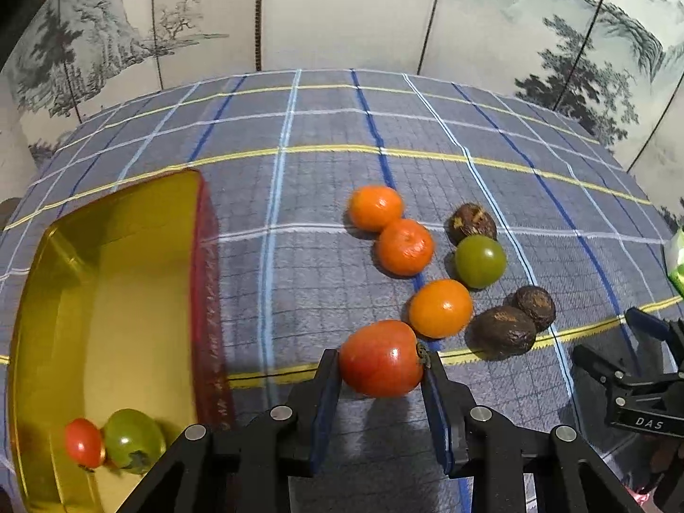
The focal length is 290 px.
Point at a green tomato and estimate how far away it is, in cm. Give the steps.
Pixel: (479, 255)
Edges: (467, 236), (491, 283)
Span in pixels = √((491 − 467)² + (283 − 236)²) = 53 px
True span ≈ 3.6 cm
Distance = focal length × true span / span in pixels = 290 × 3.6 / 53 = 19.7 cm
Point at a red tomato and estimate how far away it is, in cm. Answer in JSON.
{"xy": [379, 362], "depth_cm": 10.3}
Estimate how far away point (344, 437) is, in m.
0.135
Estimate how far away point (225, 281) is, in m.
0.178
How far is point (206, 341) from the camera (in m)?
0.122
